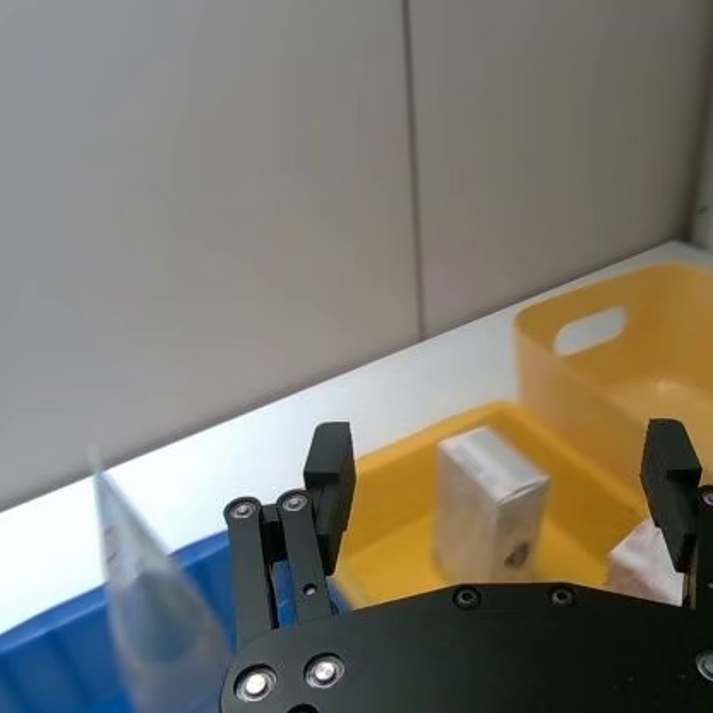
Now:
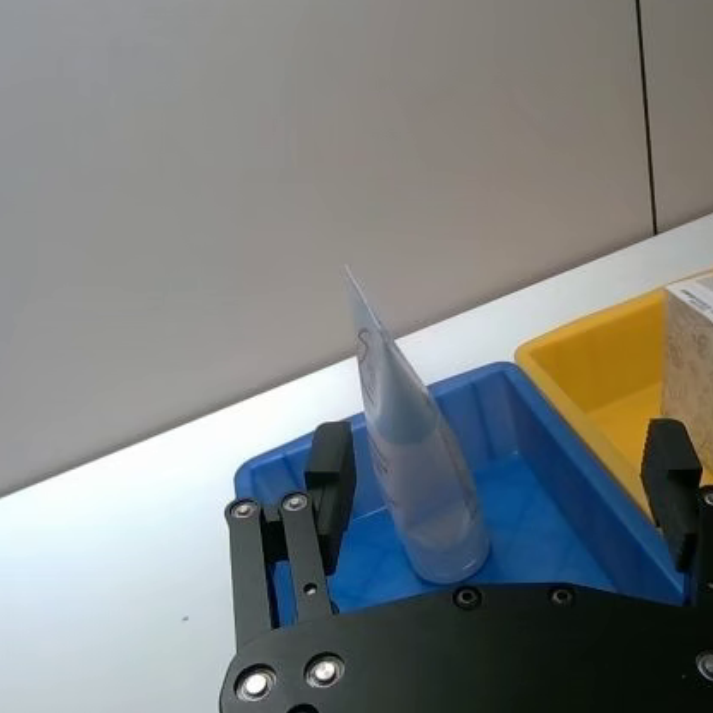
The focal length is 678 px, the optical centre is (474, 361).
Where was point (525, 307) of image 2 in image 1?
[290, 422]
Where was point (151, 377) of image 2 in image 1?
out of view
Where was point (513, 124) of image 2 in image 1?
[284, 238]
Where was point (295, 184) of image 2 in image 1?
[21, 295]
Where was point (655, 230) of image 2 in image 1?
[421, 336]
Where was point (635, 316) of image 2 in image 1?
[406, 458]
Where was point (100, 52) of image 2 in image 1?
out of view
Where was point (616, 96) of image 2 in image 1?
[388, 216]
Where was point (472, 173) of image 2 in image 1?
[237, 285]
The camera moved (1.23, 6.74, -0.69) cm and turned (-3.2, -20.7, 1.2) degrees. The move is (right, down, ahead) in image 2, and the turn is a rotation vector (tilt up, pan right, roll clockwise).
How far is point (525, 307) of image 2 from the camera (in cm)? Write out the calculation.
Match in image 1: (290, 422)
Lens distortion: small
Without the rotation = (290, 422) rotated by (3.2, 20.7, -1.2) degrees = (541, 383)
Shift in y = 383 - 307 = 76 px
Pixels from centre = 383 - 361 = 22 px
Depth = (focal length * move down - pixels from centre * move ahead) / shift = (678 * 6.74 - 22 * (-0.69)) / 76 = (4569.72 - (-15.18)) / 76 = 4584.9 / 76 = 60.3 cm
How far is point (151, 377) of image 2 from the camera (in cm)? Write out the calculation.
Match in image 1: out of view, so can't triangulate
Estimated depth ≈ 51.4 cm
